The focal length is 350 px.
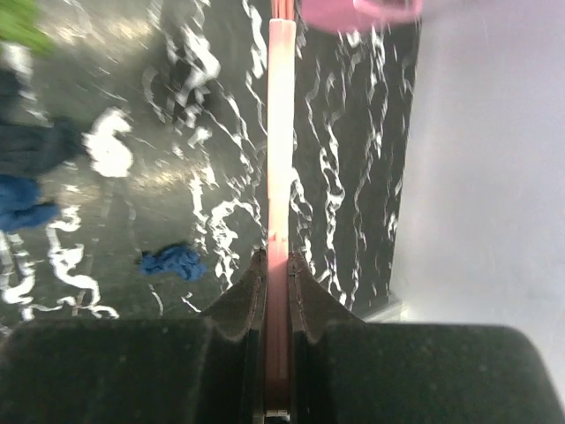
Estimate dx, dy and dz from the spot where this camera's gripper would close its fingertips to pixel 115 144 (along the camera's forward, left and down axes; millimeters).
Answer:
(128, 134, -77)

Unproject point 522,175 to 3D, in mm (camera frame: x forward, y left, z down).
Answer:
(358, -250, -42)

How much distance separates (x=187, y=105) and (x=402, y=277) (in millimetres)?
415

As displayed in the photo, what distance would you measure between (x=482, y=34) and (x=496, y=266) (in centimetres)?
25.8

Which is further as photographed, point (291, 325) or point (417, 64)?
point (417, 64)

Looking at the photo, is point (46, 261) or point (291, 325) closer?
point (291, 325)

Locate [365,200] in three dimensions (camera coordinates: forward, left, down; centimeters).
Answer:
(44.4, -10.5, -2.0)

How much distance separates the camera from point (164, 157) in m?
0.301

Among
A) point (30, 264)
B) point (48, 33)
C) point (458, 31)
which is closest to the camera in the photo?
point (48, 33)

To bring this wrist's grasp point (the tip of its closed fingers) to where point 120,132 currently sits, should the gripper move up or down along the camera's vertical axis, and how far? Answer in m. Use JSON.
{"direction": "up", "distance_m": 0.087}

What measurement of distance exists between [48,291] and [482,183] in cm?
45.5

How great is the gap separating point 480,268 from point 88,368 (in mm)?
474

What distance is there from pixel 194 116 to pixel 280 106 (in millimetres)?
196

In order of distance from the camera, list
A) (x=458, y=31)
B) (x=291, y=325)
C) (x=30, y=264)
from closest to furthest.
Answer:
(x=291, y=325), (x=30, y=264), (x=458, y=31)

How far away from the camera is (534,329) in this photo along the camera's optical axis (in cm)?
38.4

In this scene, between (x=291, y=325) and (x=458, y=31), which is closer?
(x=291, y=325)

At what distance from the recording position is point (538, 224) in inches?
13.98

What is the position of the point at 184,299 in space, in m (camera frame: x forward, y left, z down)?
(0.364, 0.103, 0.089)

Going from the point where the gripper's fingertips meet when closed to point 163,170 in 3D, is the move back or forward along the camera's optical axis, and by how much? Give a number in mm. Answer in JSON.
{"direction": "forward", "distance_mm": 156}

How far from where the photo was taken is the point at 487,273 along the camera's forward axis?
41.7 centimetres

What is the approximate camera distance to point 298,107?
1.144 ft

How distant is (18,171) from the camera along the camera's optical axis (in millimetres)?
250

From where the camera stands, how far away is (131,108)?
274 millimetres

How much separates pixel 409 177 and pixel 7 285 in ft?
1.488

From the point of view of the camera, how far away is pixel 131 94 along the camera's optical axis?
0.886ft

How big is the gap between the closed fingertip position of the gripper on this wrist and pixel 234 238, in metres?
0.223

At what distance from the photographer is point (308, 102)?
352mm
